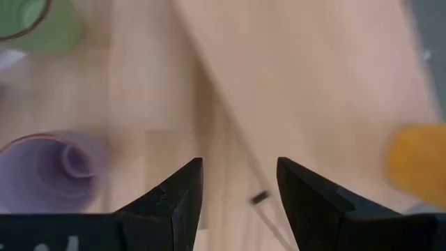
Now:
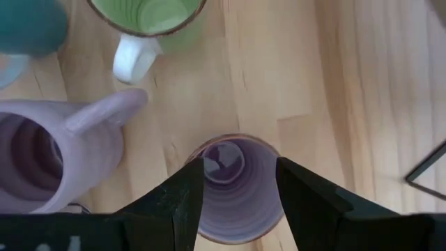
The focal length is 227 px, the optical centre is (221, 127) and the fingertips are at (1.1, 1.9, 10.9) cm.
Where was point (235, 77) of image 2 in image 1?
[112, 86]
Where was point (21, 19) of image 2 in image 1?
out of view
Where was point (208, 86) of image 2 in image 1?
[84, 88]
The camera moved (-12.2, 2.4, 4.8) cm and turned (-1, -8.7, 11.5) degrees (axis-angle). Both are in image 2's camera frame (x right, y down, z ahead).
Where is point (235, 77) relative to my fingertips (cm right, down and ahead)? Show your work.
Match in image 1: (112, 86)
Lens distortion: small
Corrected for the turn = (112, 86) rotated by (1, 8.7, -11.5) degrees = (146, 102)
Disparity in x = 146 - 235 = -89 px
Pixels from centre = 146 - 221 = -75 px
Depth = (focal length * move right - pixels from centre * move ahead) / disparity = (227 * (-12.2) - (-75) * 4.8) / (-89) = (-2769.4 - (-360)) / (-89) = -2409.4 / (-89) = 27.1 cm
Right of the camera = (x - centre x) * depth / focal length = (235 - 221) * 27.1 / 227 = 1.7 cm
Down from the camera = (y - centre y) * depth / focal length = (77 - 127) * 27.1 / 227 = -6.0 cm
Offset = (right, down, depth) - fingertips = (1.7, -6.0, 27.1) - (1.1, 1.9, 10.9) = (0.6, -7.9, 16.2) cm
Between the fingers? no
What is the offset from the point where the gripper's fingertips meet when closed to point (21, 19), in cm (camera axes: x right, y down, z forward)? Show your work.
Match in image 1: out of view, so can't triangulate
Depth ~ 18.0 cm
Right of the camera ~ -16.0 cm
Down from the camera ~ -8.7 cm
Offset = (right, down, depth) - fingertips = (-16.0, -8.7, 18.0) - (1.1, 1.9, 10.9) = (-17.1, -10.6, 7.1) cm
Between the fingers? no
